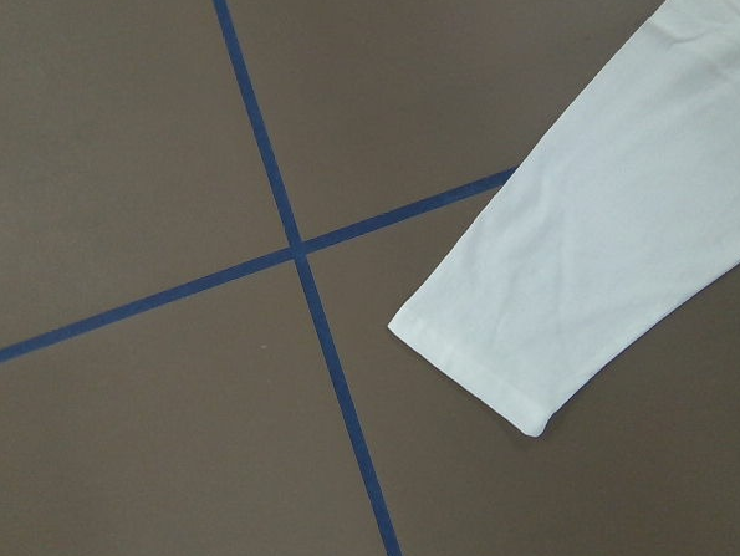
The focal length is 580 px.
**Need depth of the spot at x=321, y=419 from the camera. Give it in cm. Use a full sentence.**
Seen from the camera, the spot at x=321, y=419 lies at a depth of 42.3 centimeters.

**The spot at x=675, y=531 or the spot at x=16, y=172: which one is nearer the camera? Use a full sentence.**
Between the spot at x=675, y=531 and the spot at x=16, y=172, the one closer to the camera is the spot at x=675, y=531.

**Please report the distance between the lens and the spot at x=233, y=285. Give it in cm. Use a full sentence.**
Seen from the camera, the spot at x=233, y=285 lies at a depth of 44.0 centimeters.

